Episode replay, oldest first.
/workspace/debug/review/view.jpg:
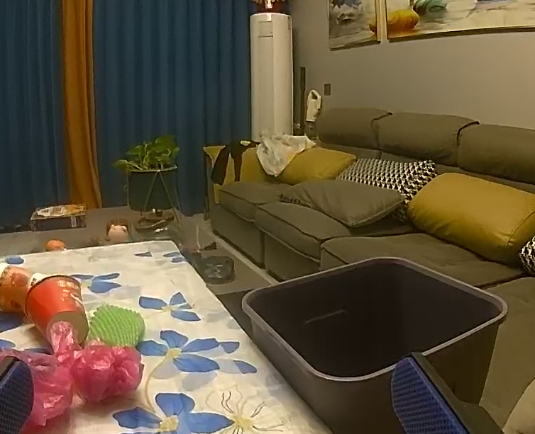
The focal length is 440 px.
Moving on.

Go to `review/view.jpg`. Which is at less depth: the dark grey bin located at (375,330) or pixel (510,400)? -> The dark grey bin located at (375,330).
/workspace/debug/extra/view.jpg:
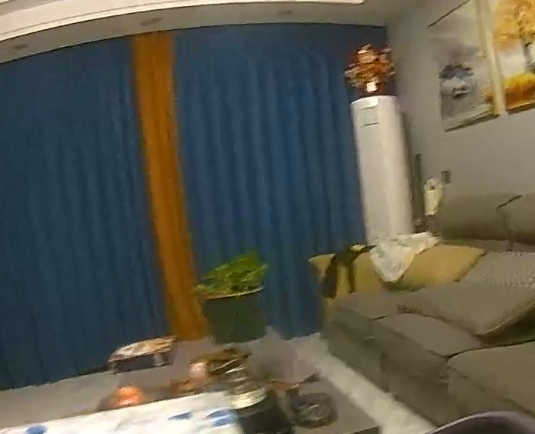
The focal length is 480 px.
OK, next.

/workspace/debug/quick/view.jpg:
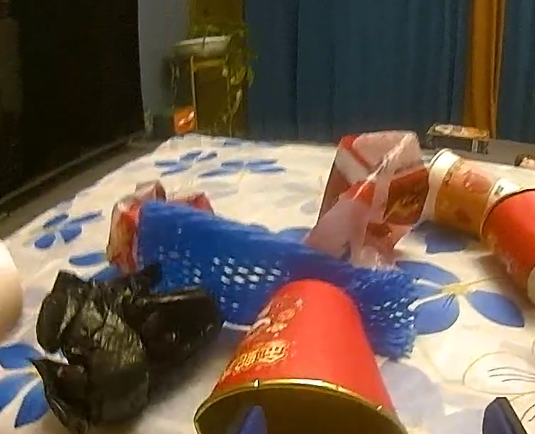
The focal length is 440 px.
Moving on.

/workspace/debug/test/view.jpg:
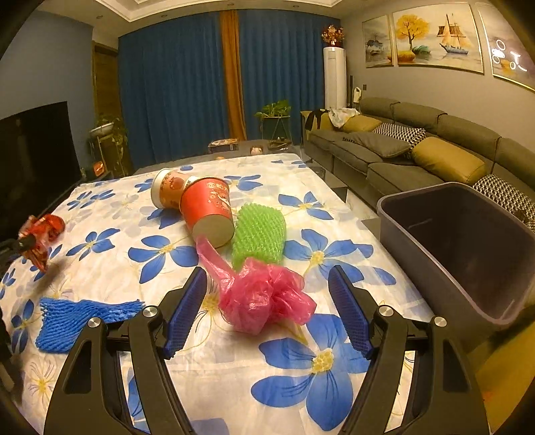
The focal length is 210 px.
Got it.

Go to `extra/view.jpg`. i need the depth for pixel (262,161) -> ~3.59 m.
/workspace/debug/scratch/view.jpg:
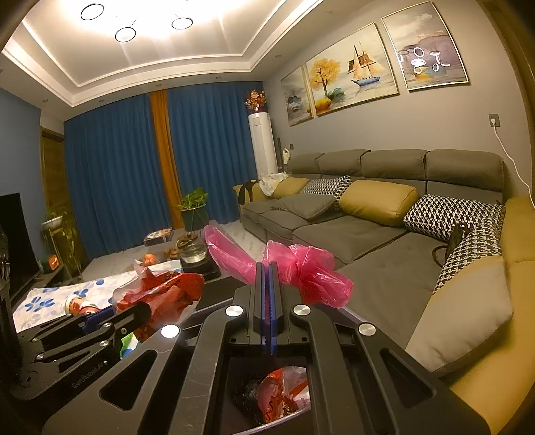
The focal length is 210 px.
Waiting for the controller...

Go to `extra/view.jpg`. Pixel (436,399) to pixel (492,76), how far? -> ~1.97 m.
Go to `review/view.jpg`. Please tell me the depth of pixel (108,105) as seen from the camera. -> ~3.30 m.
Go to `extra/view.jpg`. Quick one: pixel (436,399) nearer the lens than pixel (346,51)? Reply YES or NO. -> YES.
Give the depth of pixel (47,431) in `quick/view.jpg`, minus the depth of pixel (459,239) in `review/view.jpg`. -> -1.50 m.
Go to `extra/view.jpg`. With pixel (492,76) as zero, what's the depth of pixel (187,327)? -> ~0.85 m.
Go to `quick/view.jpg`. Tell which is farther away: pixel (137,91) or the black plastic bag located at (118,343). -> Pixel (137,91).
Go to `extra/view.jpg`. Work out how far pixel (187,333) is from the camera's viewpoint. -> ~3.40 m.
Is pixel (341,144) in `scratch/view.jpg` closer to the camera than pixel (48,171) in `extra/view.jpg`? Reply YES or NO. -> YES.
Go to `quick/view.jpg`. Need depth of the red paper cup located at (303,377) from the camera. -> ~0.14 m.
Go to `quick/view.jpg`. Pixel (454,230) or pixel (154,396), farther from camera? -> Pixel (454,230).
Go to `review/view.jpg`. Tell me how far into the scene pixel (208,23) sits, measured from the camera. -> ~3.50 m.
